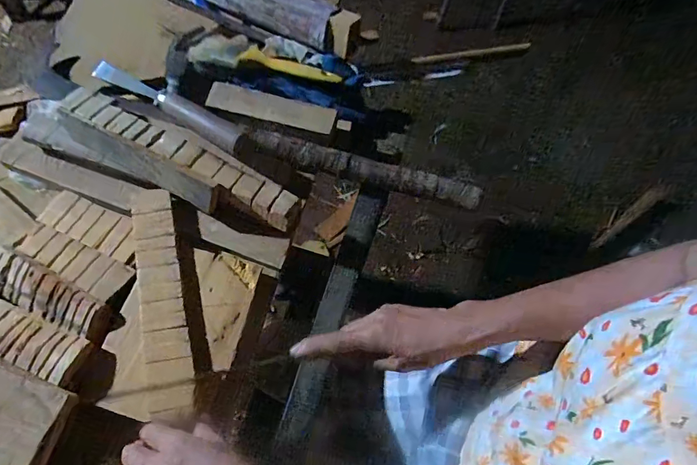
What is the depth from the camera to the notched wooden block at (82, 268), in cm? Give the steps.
Edge pixels: (23, 239), (127, 292)
True span across the line of sight ≈ 12.9 cm
Apparent span = √((127 - 23)² + (292 - 239)²) = 117 px
Focal length ≈ 410 px
Depth = focal length · true span / apparent span = 410 · 12.9 / 117 = 45.2 cm
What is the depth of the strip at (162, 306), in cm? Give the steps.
Edge pixels: (156, 190), (170, 420)
True span across the line of sight ≈ 24.4 cm
Apparent span = √((170 - 156)² + (420 - 190)²) = 230 px
Depth = focal length · true span / apparent span = 410 · 24.4 / 230 = 43.5 cm
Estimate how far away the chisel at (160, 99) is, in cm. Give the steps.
Edge pixels: (95, 66), (243, 146)
True span across the line of sight ≈ 21.4 cm
Apparent span = √((243 - 95)² + (146 - 66)²) = 168 px
Depth = focal length · true span / apparent span = 410 · 21.4 / 168 = 52.2 cm
